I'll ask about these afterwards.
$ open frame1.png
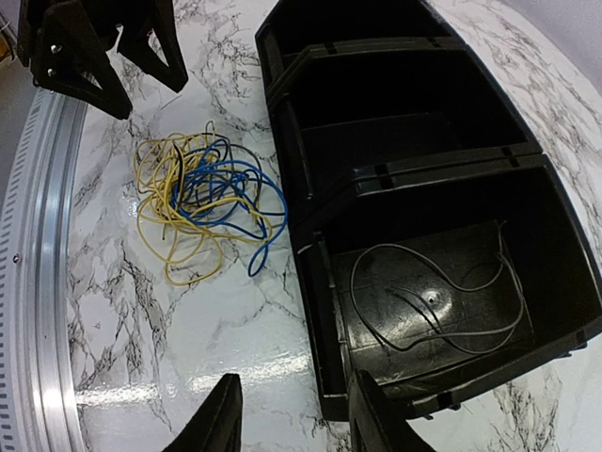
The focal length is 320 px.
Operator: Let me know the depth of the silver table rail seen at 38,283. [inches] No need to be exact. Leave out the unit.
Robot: 10
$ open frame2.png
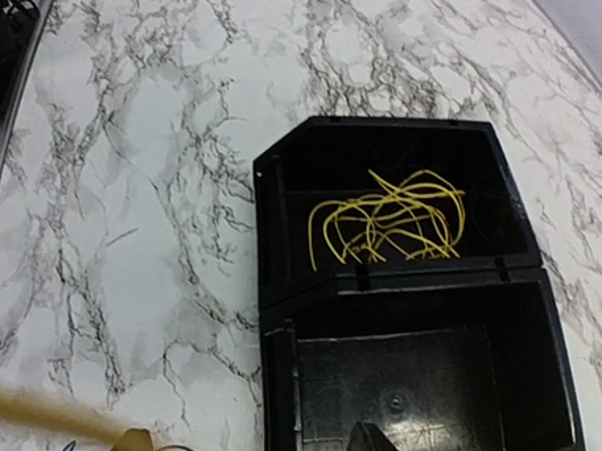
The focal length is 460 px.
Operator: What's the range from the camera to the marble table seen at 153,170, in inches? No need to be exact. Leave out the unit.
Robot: 14
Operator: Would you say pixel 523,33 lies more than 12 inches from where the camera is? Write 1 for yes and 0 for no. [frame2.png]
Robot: 1
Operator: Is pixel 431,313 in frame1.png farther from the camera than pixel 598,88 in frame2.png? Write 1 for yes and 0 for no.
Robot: 0
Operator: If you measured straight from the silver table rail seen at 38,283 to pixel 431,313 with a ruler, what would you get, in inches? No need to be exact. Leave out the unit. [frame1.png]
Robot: 14
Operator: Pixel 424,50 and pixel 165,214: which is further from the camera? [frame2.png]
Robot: pixel 424,50
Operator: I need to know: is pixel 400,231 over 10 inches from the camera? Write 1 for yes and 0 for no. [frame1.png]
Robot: 0
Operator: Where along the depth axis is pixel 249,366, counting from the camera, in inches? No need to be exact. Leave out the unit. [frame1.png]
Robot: 8
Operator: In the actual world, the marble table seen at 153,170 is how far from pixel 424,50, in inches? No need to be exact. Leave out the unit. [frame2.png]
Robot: 13
